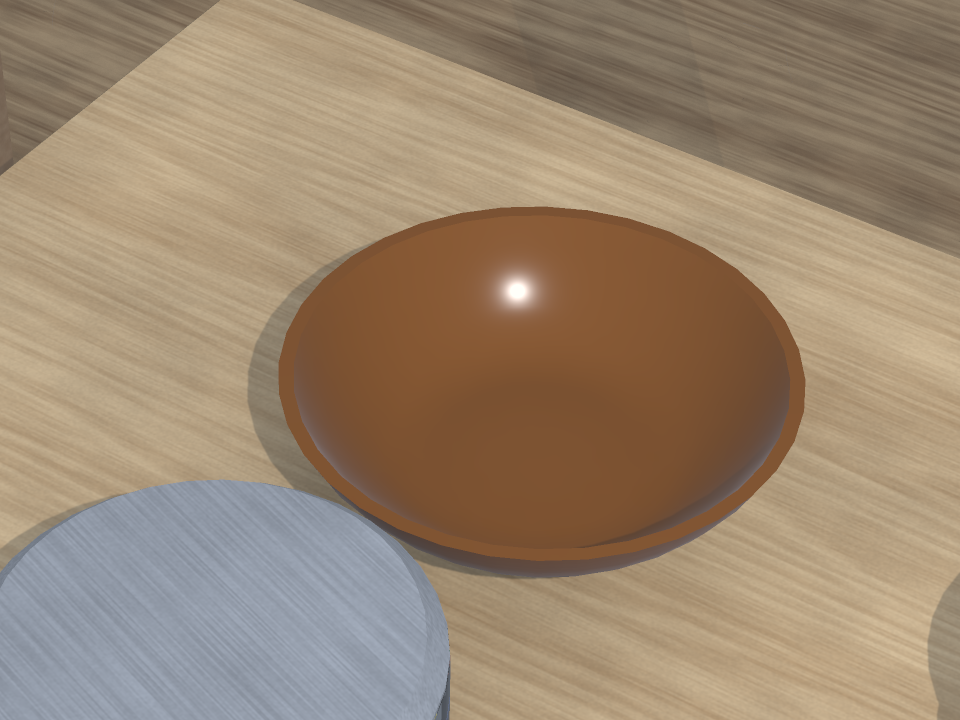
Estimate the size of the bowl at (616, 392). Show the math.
Actual span ≈ 10.2 cm
Edges: (279, 392), (804, 392)
Span in the image = 804 - 279 = 525 px
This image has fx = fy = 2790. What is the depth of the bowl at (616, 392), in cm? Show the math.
Depth = focal length × actual span / span in the image = 2790 × 10.2 / 525 = 54.2 cm
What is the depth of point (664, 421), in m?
0.571
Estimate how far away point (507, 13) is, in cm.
183.7
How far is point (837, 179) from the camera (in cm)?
171.1
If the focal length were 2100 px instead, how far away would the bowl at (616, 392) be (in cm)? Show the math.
Depth = focal length × actual span / span in the image = 2100 × 10.2 / 525 = 40.8 cm
